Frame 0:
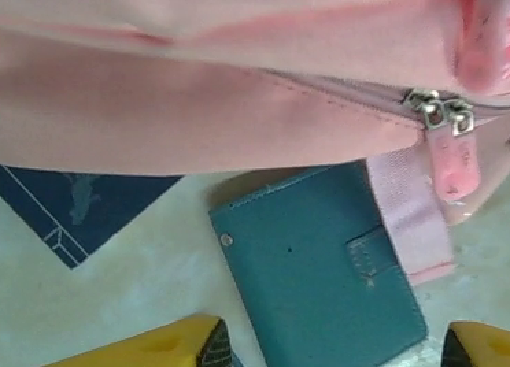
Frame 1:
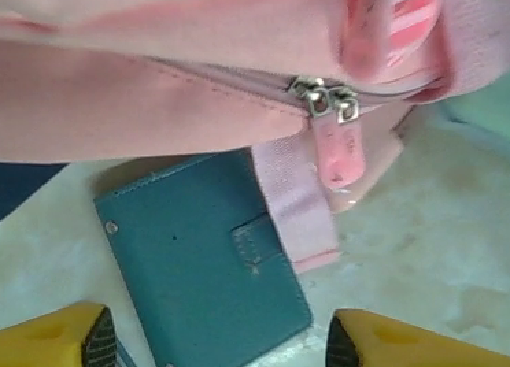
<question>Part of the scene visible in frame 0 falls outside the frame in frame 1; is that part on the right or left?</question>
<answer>left</answer>
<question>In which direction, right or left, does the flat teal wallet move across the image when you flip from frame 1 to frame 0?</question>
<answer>right</answer>
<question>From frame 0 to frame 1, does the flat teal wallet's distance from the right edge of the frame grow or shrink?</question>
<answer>grow</answer>
